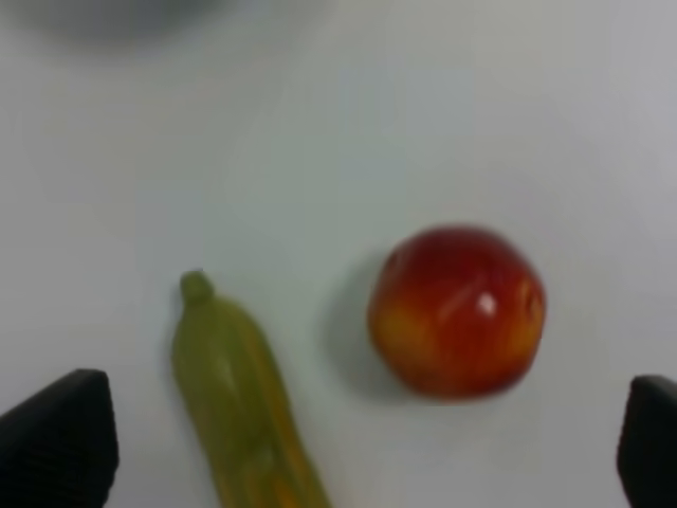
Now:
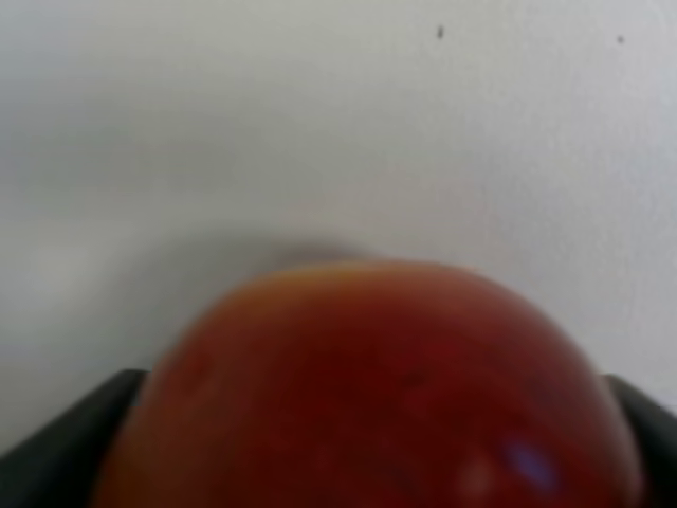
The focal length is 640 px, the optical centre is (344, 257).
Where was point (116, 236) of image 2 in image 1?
[329, 299]
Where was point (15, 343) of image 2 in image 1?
[298, 347]
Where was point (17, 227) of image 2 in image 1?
[294, 302]
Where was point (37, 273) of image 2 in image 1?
[303, 318]
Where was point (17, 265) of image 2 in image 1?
[296, 316]
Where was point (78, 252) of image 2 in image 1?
[317, 307]
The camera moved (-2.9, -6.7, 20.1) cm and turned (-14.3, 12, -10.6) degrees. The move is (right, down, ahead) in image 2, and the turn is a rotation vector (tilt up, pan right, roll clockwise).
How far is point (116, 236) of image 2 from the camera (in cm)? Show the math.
Match in image 1: (329, 299)
Lens distortion: small
Corrected for the turn = (329, 299) rotated by (14.3, -12, 10.6) degrees = (198, 121)
Parallax in y = 121 - 236 = -115 px
Pixels from centre = 121 - 257 = -136 px
Depth = (focal length × move down - pixels from centre × move ahead) / parallax = (640 × (-6.7) - (-136) × 20.1) / (-115) = (-4288 - (-2733.6)) / (-115) = -1554.4 / (-115) = 13.5 cm
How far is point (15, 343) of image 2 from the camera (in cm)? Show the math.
Match in image 1: (298, 347)
Lens distortion: small
Corrected for the turn = (298, 347) rotated by (14.3, -12, 10.6) degrees = (158, 164)
Parallax in y = 164 - 343 = -179 px
Pixels from centre = 164 - 257 = -93 px
Depth = (focal length × move down - pixels from centre × move ahead) / parallax = (640 × (-6.7) - (-93) × 20.1) / (-179) = (-4288 - (-1869.3)) / (-179) = -2418.7 / (-179) = 13.5 cm
